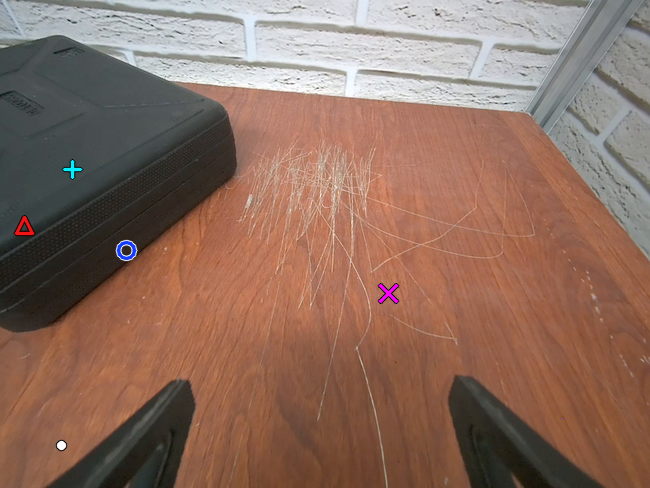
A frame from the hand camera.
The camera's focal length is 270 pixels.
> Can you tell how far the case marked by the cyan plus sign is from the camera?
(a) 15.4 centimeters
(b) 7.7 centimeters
a
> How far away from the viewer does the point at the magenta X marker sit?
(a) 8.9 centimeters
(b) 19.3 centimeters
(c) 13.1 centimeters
b
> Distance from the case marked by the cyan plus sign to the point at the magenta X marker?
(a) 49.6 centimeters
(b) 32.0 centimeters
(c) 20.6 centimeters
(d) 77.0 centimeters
c
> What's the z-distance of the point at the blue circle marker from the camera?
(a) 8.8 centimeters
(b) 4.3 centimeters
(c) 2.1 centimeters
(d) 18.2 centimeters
d
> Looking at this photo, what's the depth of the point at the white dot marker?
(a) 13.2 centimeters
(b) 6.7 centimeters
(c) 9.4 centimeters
a
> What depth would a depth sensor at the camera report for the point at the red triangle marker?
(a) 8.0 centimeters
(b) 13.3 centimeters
b
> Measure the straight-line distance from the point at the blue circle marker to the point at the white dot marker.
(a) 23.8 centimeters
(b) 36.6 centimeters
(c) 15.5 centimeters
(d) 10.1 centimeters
d
